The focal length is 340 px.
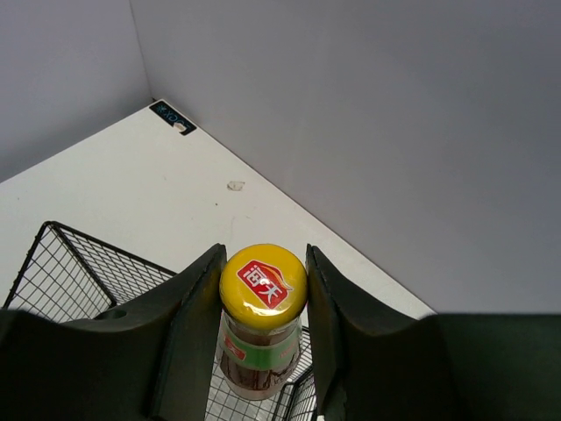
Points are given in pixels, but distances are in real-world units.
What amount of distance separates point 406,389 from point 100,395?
0.043 metres

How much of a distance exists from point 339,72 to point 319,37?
4.4 cm

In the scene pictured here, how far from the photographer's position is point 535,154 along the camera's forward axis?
12.12 inches

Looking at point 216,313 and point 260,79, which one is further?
point 260,79

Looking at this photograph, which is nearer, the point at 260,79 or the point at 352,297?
the point at 352,297

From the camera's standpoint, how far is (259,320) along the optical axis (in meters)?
0.113

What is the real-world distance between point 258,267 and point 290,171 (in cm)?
45.4

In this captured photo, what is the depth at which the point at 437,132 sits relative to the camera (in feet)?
1.172

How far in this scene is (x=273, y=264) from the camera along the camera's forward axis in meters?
0.124

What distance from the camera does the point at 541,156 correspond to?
0.305m

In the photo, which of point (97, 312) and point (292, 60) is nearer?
point (292, 60)

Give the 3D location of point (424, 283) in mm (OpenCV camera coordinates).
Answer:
(214, 101, 508)

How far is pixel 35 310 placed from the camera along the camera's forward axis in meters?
0.454

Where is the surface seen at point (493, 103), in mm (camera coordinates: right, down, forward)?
(192, -101, 307)

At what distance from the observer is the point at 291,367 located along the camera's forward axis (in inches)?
5.83

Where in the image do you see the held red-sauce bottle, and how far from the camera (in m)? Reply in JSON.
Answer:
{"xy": [257, 355], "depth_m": 0.132}

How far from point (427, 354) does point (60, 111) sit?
2.368ft

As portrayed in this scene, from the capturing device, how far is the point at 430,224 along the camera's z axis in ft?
1.426
